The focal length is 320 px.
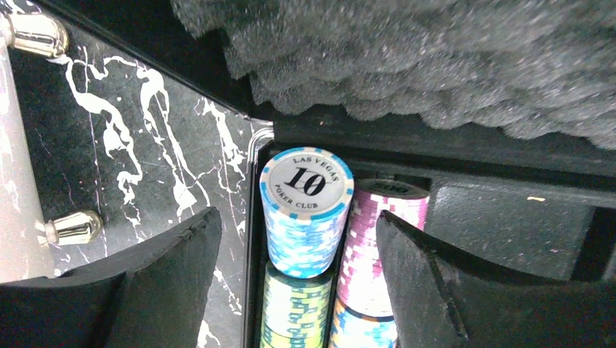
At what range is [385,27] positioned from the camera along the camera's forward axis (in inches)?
2.80

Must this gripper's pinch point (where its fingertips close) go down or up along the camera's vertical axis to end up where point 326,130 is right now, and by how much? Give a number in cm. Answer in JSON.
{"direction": "up", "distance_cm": 4.0}

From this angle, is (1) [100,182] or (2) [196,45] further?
(1) [100,182]

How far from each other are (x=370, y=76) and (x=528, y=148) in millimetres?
89

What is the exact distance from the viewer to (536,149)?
0.461 ft

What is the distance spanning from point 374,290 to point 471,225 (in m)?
0.075

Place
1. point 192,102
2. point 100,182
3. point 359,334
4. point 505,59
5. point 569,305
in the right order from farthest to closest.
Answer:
point 100,182
point 192,102
point 359,334
point 505,59
point 569,305

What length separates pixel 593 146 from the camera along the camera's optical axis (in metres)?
0.137

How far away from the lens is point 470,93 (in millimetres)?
106

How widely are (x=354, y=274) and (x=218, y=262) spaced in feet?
0.352

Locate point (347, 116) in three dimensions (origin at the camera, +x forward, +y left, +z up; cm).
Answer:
(14.9, -2.1, 2.9)

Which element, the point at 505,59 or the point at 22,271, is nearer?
the point at 505,59

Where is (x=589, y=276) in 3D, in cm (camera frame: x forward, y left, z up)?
(17.6, -16.3, -5.6)

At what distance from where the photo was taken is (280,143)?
162 millimetres

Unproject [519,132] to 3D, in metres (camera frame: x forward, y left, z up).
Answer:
(0.136, -0.095, 0.020)

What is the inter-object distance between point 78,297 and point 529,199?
21.2cm

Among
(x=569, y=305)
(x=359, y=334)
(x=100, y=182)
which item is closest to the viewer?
(x=569, y=305)

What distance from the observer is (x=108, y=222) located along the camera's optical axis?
0.756ft

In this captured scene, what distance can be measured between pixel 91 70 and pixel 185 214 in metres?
0.112

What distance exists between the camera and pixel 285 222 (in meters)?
0.131

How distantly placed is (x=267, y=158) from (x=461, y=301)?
12.1cm

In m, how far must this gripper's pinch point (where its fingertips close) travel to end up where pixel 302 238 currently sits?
0.016

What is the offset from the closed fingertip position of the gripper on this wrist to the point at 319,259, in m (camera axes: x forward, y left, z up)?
(0.007, -0.011, -0.024)

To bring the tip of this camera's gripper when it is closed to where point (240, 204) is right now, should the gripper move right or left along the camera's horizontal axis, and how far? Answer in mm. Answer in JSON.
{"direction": "left", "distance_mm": 40}

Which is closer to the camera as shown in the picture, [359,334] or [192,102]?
[359,334]

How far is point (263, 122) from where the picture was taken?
15.4 cm

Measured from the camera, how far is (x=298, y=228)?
0.430ft
